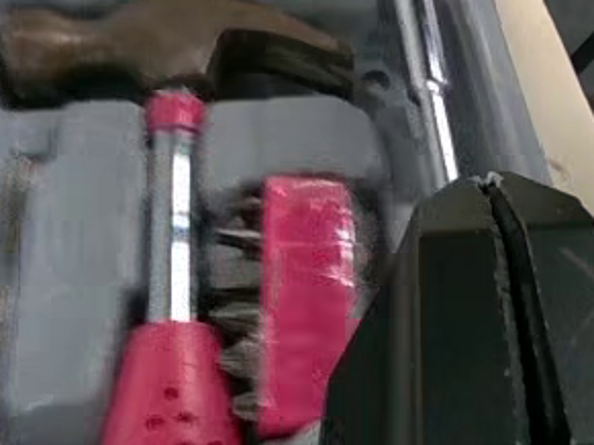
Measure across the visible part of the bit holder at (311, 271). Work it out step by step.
Actual span ≈ 4.4 cm
Edge pixels: (303, 429), (316, 178)
Span in pixels = √((316 - 303)² + (429 - 178)²) = 251 px
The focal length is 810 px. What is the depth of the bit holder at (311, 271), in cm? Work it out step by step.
Depth = focal length · actual span / span in pixels = 810 · 4.4 / 251 = 14.2 cm
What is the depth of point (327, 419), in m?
0.064
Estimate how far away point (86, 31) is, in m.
0.163
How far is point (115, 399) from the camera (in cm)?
11.8
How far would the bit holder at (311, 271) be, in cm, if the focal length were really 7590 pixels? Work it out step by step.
Depth = focal length · actual span / span in pixels = 7590 · 4.4 / 251 = 133.1 cm
